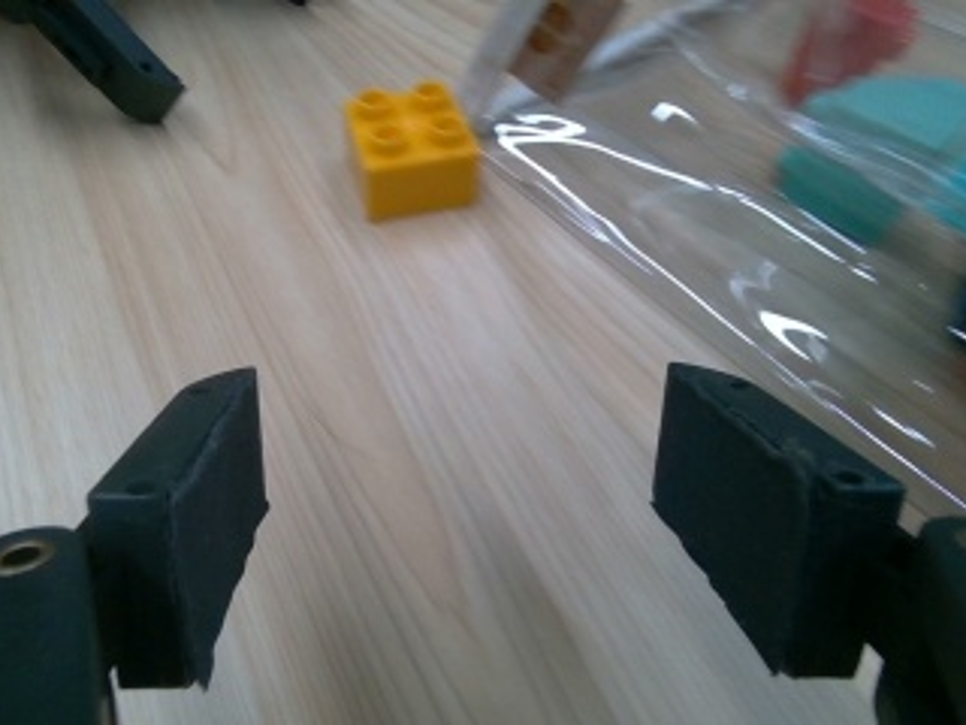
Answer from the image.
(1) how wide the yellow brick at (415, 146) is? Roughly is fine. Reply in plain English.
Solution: The real width of the yellow brick at (415, 146) is roughly 3 cm.
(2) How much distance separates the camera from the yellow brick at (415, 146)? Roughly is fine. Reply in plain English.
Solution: Measured from the camera, the yellow brick at (415, 146) is 17 cm away.
